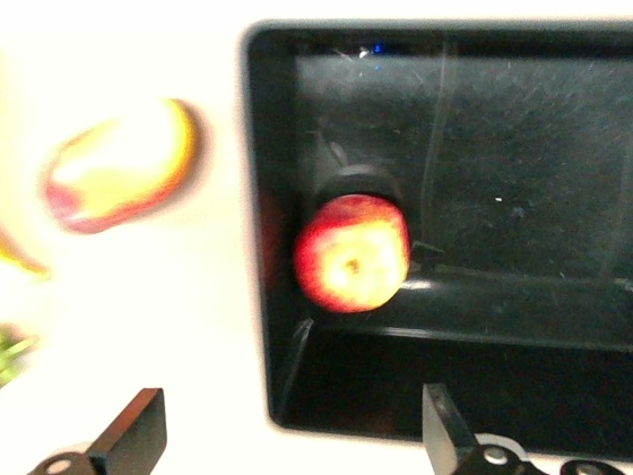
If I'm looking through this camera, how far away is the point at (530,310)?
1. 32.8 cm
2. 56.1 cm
1.
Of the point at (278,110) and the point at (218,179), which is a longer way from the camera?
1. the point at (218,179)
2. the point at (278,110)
1.
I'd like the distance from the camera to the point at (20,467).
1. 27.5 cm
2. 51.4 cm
2.
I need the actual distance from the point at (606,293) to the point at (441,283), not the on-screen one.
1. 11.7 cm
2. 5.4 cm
1.
